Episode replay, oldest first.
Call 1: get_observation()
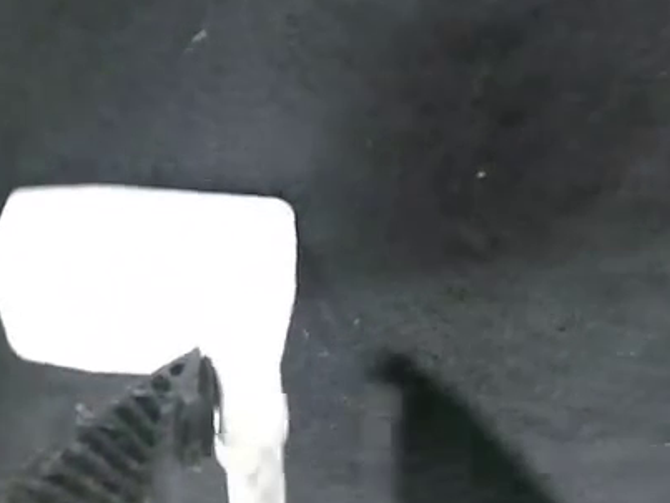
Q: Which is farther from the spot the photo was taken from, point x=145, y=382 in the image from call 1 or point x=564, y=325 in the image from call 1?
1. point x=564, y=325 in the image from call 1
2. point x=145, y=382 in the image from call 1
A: 1
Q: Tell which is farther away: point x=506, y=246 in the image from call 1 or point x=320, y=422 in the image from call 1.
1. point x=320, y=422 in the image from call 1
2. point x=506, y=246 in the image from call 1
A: 1
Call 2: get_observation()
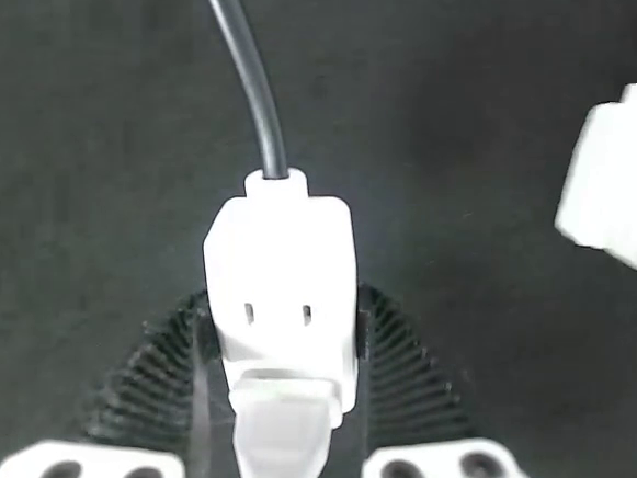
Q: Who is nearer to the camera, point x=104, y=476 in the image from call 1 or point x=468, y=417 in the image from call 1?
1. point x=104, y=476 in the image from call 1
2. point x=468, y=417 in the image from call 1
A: 1
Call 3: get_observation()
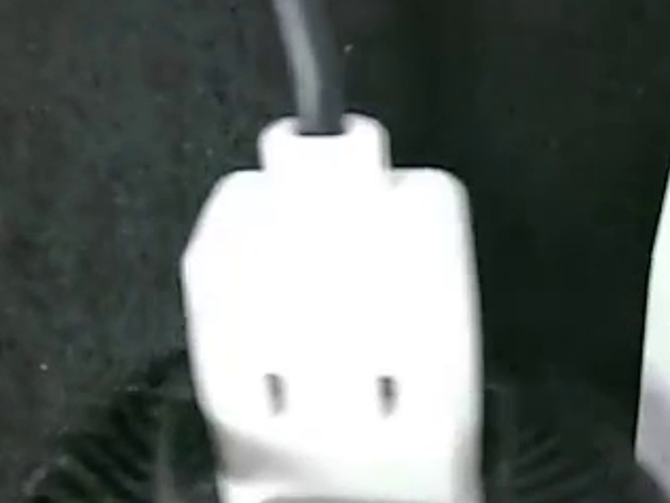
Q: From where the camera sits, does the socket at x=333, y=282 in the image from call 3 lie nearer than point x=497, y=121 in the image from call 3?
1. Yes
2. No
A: 1
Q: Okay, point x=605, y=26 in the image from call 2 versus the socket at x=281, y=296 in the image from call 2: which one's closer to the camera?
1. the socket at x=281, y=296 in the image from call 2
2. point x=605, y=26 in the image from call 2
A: 1
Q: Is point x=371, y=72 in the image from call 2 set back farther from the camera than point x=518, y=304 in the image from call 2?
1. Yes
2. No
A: 2
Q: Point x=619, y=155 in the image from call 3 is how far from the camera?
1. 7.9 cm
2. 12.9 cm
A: 2
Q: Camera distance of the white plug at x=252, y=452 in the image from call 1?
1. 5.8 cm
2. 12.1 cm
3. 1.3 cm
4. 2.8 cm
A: 2
